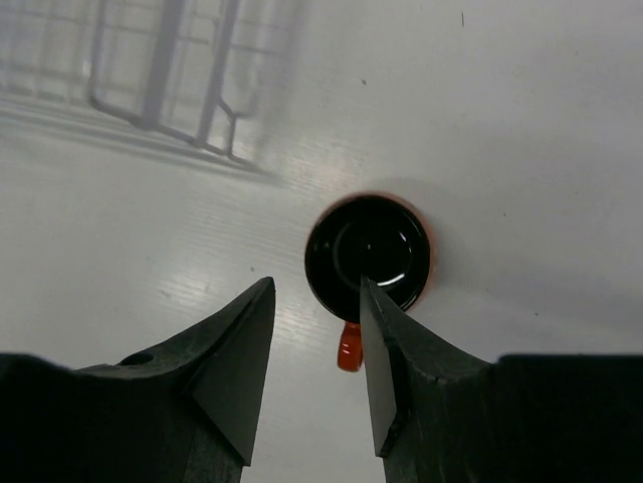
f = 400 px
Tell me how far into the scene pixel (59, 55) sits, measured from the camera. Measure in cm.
32.8 cm.

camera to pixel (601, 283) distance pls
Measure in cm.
25.9 cm.

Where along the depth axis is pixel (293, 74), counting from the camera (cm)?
29.3 cm.

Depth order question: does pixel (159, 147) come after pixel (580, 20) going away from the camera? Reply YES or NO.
YES.

